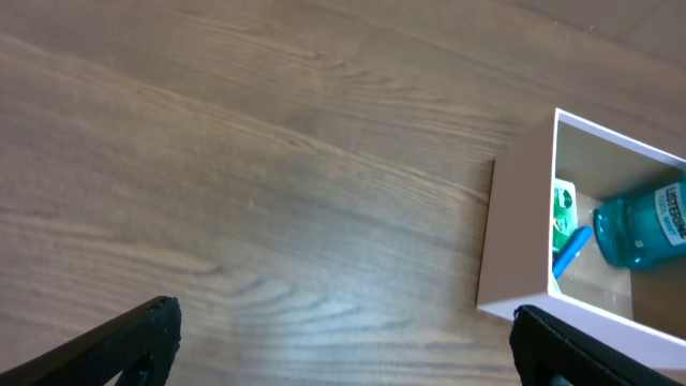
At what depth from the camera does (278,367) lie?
0.949 feet

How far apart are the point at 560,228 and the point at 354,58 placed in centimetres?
31.2

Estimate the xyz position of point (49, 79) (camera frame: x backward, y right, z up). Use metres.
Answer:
(-0.349, -0.298, 0.116)

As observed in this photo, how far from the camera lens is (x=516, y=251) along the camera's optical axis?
32.2cm

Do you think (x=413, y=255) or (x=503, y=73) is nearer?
(x=413, y=255)

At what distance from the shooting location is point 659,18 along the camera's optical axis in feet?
1.751

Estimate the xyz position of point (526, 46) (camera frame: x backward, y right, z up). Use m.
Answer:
(-0.527, 0.279, 0.225)

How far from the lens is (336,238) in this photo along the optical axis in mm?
345

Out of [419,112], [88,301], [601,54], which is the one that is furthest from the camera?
[601,54]

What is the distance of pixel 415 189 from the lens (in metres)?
0.386

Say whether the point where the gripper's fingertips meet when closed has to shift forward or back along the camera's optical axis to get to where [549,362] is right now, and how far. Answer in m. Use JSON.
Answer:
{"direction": "back", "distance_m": 0.017}

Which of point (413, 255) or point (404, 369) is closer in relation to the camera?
point (404, 369)

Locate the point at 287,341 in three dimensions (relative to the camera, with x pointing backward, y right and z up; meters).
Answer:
(-0.299, -0.049, -0.127)

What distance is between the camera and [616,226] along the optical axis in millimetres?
396

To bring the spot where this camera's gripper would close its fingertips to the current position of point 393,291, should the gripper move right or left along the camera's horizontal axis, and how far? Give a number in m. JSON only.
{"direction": "right", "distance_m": 0.049}

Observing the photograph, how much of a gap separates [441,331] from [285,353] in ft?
0.479

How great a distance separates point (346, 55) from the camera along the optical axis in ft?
1.457

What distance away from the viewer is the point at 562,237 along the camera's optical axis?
364mm

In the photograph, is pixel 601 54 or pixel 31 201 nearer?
pixel 31 201

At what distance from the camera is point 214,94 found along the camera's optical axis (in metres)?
0.382

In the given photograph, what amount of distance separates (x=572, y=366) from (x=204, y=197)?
0.322m

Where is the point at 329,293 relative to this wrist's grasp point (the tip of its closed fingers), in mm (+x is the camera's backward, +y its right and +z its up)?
(-227, -13, -58)

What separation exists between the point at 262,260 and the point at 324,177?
0.107 meters

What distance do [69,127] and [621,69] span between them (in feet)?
2.487

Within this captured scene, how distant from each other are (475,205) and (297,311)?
0.227 meters

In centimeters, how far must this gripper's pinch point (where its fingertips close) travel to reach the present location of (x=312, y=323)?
23.0

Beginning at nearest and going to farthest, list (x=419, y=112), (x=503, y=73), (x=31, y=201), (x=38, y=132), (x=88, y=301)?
(x=88, y=301)
(x=31, y=201)
(x=38, y=132)
(x=419, y=112)
(x=503, y=73)
